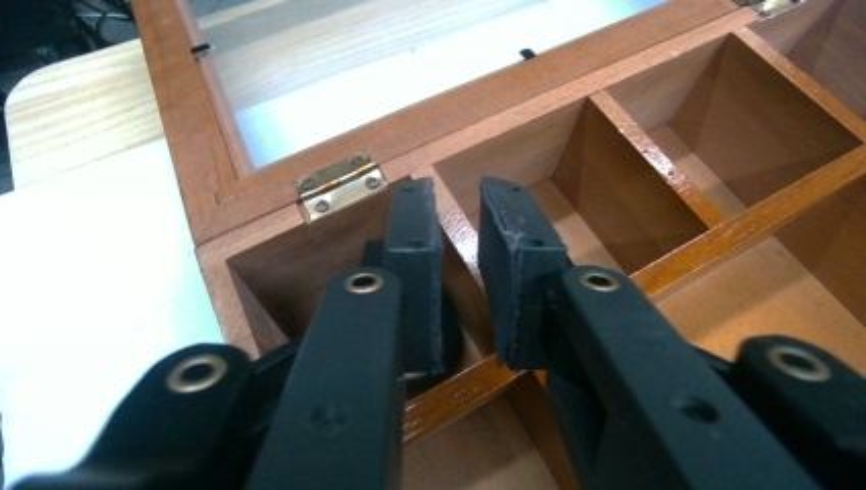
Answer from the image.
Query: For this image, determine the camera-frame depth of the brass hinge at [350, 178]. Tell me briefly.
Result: About 13.7 centimeters.
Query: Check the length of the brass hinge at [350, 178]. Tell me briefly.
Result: I'd say 2.6 centimeters.
